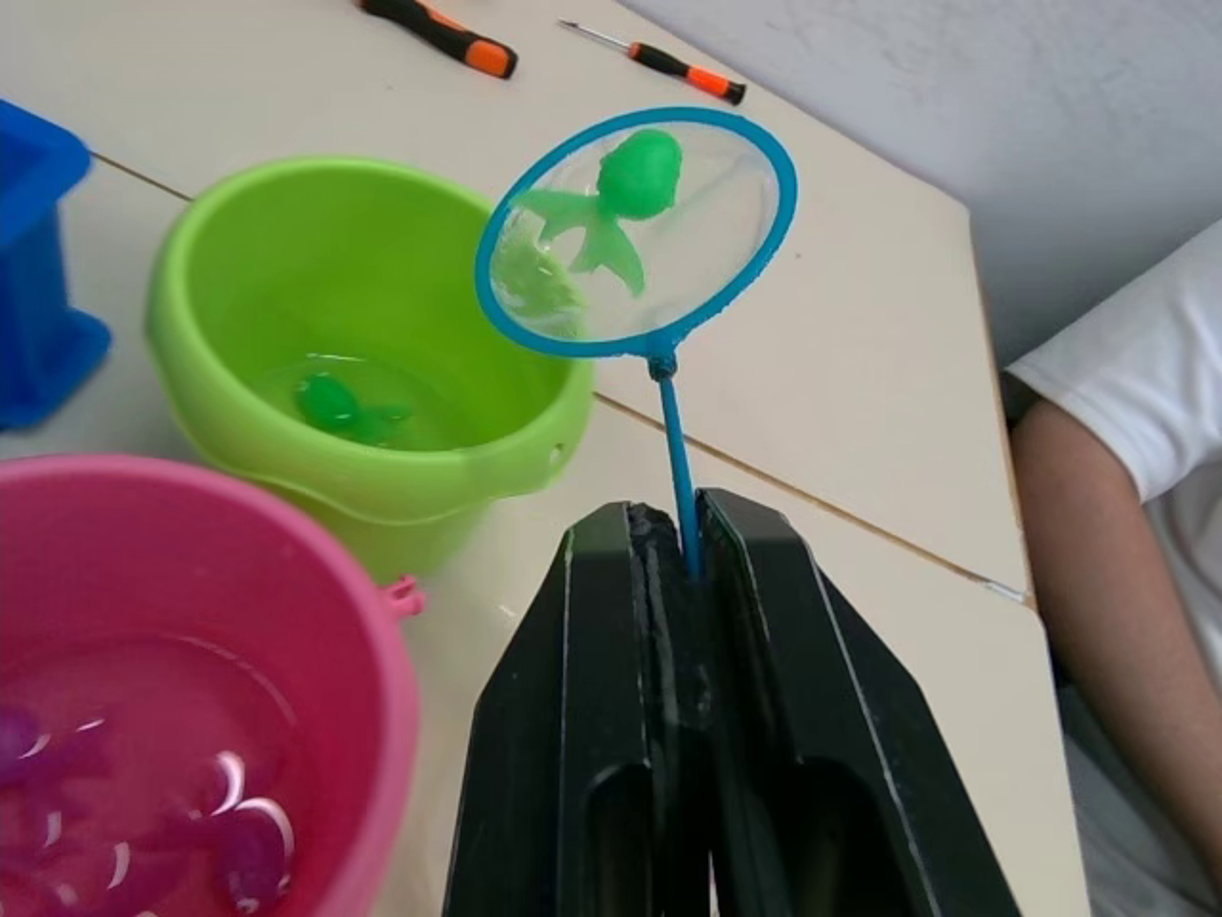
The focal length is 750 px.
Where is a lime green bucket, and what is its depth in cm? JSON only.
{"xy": [365, 365], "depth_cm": 26.1}
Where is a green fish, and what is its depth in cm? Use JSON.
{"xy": [615, 201], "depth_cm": 17.8}
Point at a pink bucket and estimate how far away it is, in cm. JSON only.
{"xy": [174, 767], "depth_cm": 17.7}
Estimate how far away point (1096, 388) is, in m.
0.535
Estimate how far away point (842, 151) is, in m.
0.627
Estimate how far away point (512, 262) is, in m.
0.186
